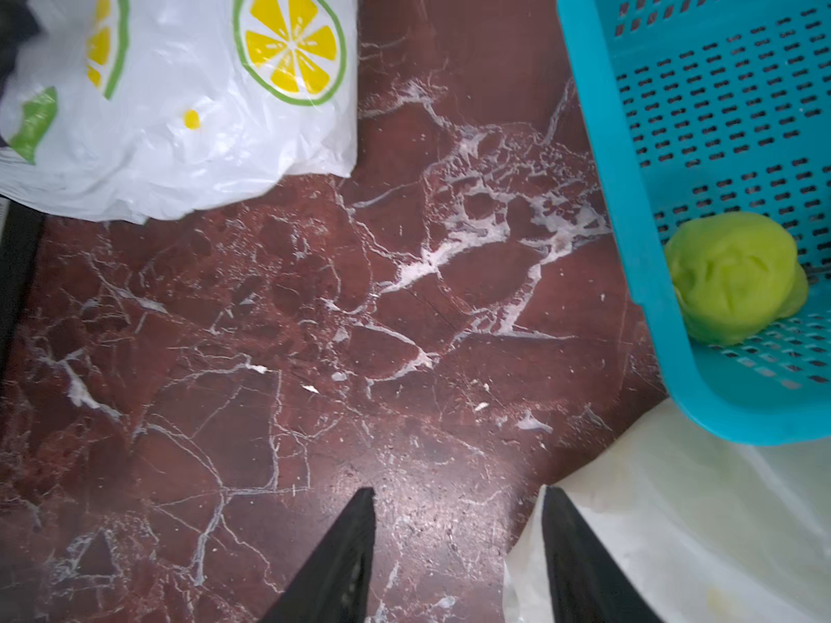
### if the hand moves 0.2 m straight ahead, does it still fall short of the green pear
No.

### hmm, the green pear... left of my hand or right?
Right.

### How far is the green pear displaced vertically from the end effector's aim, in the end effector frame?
Up: 0.017 m.

